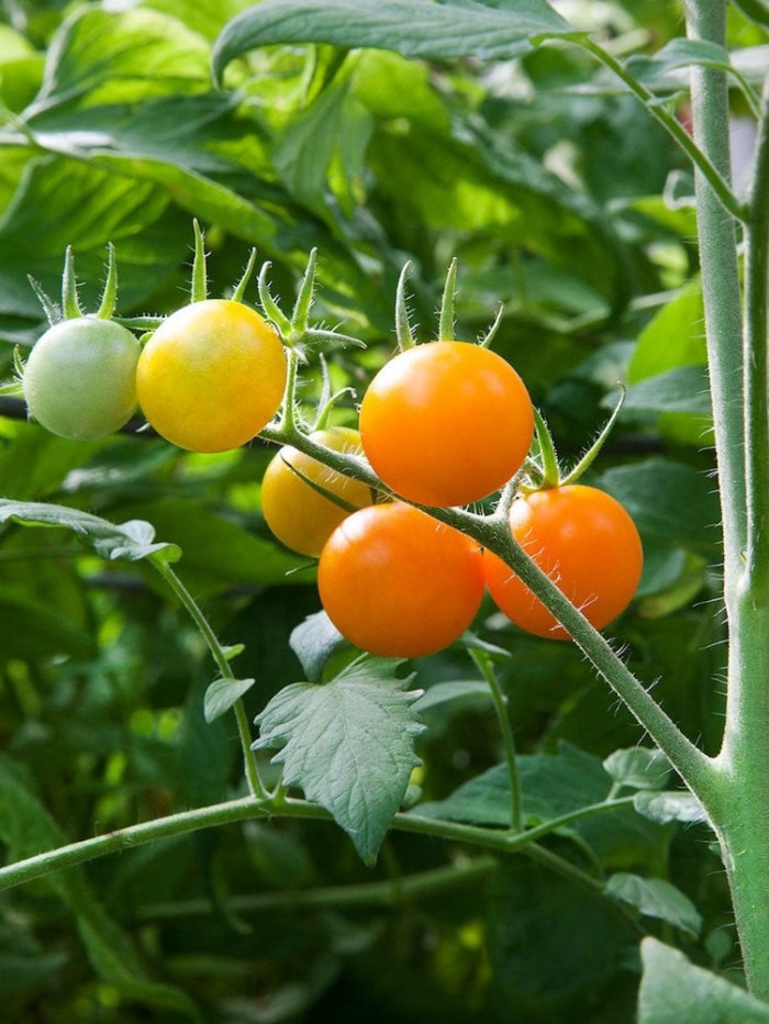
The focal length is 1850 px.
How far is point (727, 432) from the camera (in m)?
0.321
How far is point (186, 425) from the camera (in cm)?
29.4
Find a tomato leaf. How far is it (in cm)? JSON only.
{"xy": [348, 746], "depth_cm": 30.9}
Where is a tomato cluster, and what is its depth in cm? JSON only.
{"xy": [397, 451], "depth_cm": 29.4}
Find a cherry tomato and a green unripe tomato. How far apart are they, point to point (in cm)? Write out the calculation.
Cherry tomato: pixel (446, 423), depth ≈ 29.0 cm
Green unripe tomato: pixel (82, 378), depth ≈ 29.5 cm
Offset in the image plane ≈ 5.8 cm
Depth offset = 29.5 − 29.0 = 0.5 cm
Total distance = √(offset in the image plane² + depth offset²) = √(5.8² + 0.5²) = 5.8 cm
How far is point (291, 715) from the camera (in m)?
0.323
